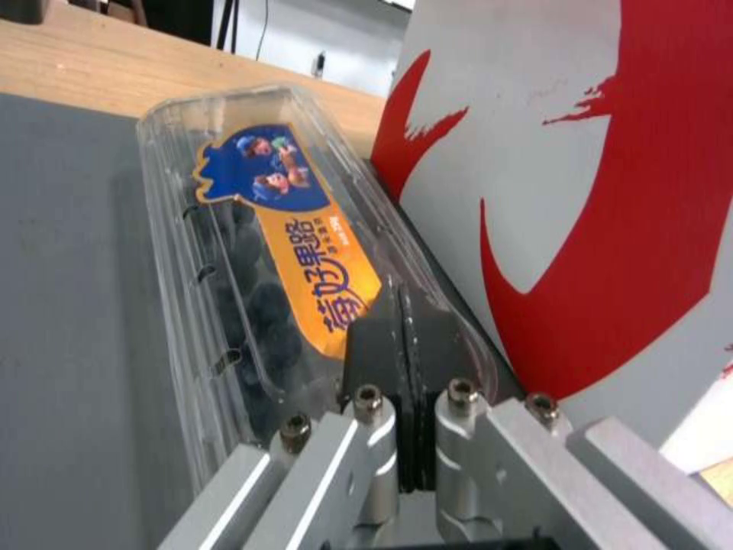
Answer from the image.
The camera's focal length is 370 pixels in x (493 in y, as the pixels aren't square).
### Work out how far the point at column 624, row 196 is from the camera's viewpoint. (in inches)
6.3in

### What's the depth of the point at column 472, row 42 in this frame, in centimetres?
23.7cm

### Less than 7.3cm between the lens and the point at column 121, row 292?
No

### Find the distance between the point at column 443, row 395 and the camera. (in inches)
3.9in

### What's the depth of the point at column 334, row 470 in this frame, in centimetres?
7.7cm

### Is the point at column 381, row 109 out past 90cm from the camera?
No

